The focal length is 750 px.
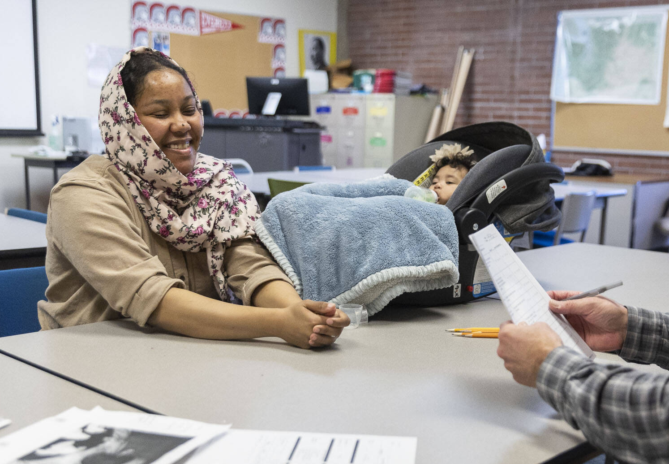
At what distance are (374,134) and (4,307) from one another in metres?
6.57

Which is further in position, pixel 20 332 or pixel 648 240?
pixel 648 240

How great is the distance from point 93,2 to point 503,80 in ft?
13.6

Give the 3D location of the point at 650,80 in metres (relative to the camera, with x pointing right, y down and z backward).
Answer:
(2.96, -1.42, -6.94)

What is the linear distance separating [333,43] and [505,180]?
7801 mm

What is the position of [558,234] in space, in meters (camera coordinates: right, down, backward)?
(1.28, 0.02, -4.24)

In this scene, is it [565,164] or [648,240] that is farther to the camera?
[565,164]

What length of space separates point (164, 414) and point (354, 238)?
0.64 metres

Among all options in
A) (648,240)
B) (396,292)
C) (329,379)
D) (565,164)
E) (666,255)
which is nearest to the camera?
(329,379)

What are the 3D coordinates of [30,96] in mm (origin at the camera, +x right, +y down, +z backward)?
(-2674, -1189, -6763)

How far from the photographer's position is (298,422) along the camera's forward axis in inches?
43.3

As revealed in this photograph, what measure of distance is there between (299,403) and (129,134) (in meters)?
0.76

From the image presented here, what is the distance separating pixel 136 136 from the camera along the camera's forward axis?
1625 mm

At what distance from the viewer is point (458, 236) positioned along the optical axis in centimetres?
176

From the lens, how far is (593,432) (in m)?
0.97

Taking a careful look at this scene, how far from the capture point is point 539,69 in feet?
25.1

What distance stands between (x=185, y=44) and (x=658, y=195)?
4.86 meters

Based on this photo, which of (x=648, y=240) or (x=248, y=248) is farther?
(x=648, y=240)

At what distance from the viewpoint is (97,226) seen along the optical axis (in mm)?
1524

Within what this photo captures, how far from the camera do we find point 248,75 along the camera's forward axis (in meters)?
8.41

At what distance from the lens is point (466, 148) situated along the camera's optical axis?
220 centimetres

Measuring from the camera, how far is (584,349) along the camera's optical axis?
1.30 m

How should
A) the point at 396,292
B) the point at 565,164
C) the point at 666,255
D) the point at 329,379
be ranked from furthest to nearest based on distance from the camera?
the point at 565,164
the point at 666,255
the point at 396,292
the point at 329,379
